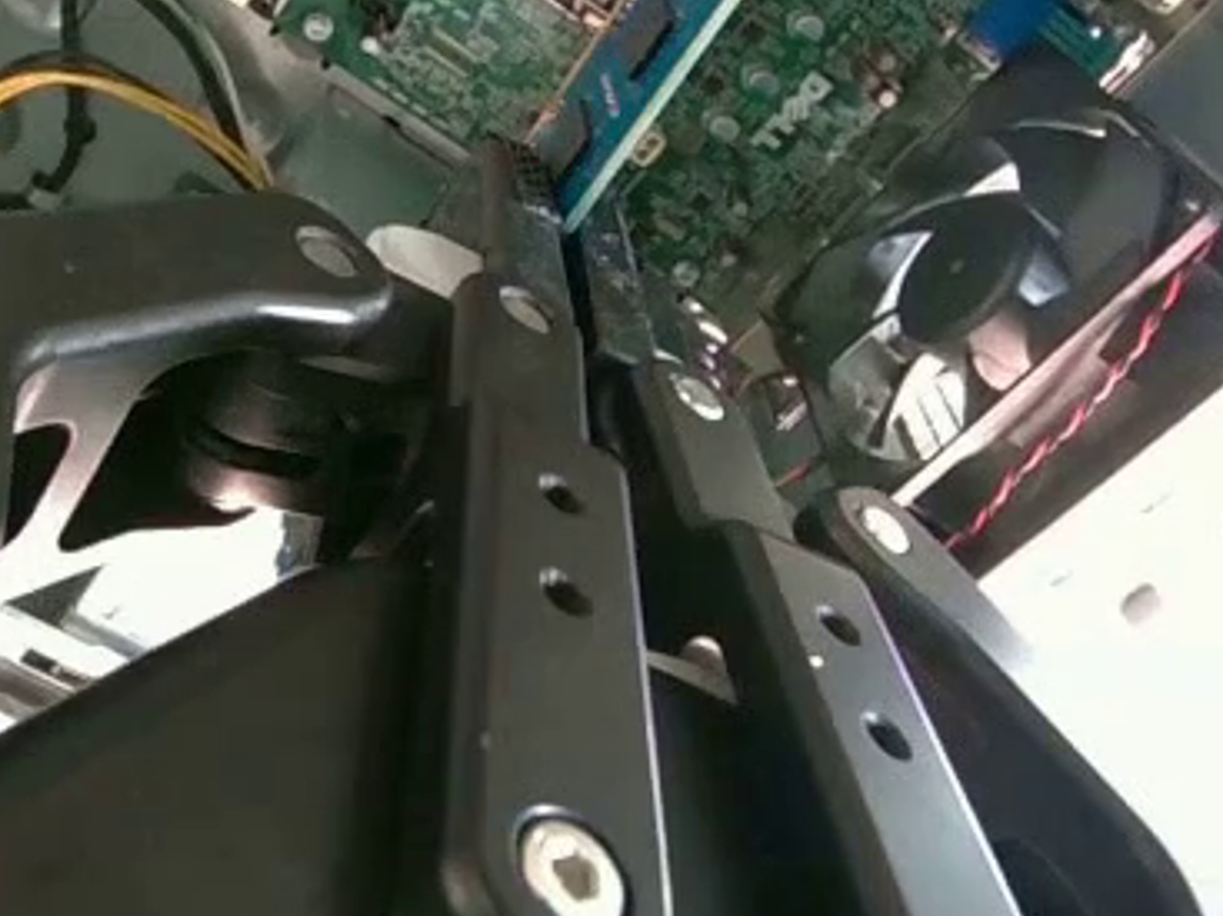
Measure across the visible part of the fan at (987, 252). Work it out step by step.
Actual span ≈ 9.3 cm
Opposite edges: (815, 414), (1128, 121)
Span in the image = √((1128 - 815)² + (414 - 121)²) = 429 px
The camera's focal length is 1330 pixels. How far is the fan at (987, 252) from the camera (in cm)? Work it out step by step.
Depth = focal length · actual span / span in the image = 1330 · 9.3 / 429 = 28.8 cm
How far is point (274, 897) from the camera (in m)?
0.066
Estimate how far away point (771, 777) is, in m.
0.084
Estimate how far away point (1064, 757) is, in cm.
9.7
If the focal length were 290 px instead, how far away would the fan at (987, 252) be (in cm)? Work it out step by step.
Depth = focal length · actual span / span in the image = 290 · 9.3 / 429 = 6.3 cm
